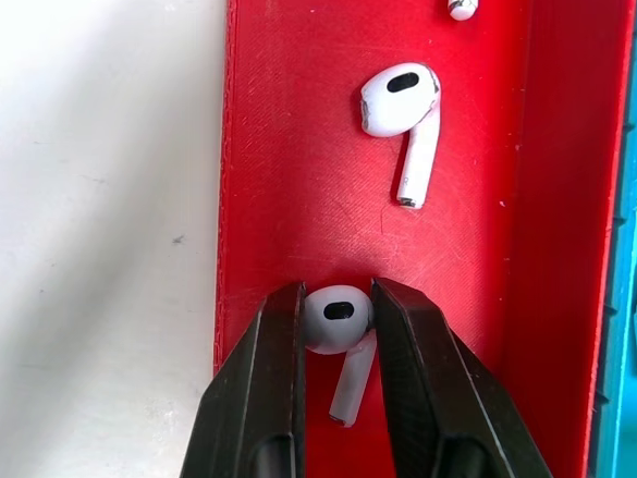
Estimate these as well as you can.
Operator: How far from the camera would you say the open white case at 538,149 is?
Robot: I can't see the open white case here.
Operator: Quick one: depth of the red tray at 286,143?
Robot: 0.103m, roughly.
